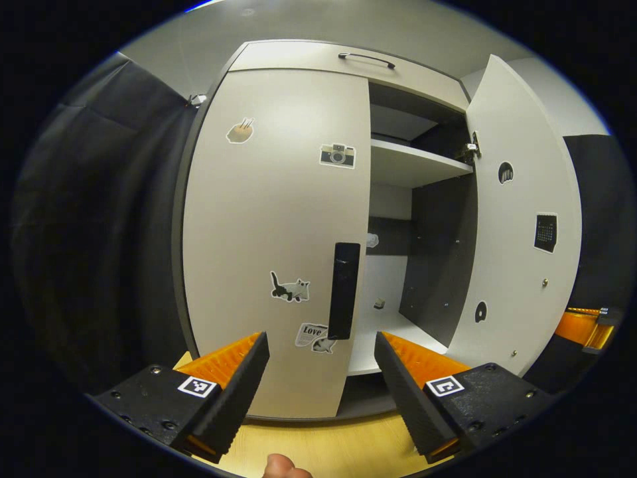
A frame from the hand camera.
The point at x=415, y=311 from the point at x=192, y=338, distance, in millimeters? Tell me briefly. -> Between the point at x=415, y=311 and the point at x=192, y=338, the distance is 537mm.
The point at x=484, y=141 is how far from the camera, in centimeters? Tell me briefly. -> The estimated depth of the point at x=484, y=141 from the camera is 27.4cm.
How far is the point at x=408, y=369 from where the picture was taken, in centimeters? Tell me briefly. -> From where the picture was taken, the point at x=408, y=369 is about 8.5cm away.
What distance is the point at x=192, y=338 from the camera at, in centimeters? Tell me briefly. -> The distance from the camera to the point at x=192, y=338 is 26.1cm.
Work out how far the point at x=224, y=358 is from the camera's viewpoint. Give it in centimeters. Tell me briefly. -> Along the camera's viewing axis, the point at x=224, y=358 is 9.8cm out.
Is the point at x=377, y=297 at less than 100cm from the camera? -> yep
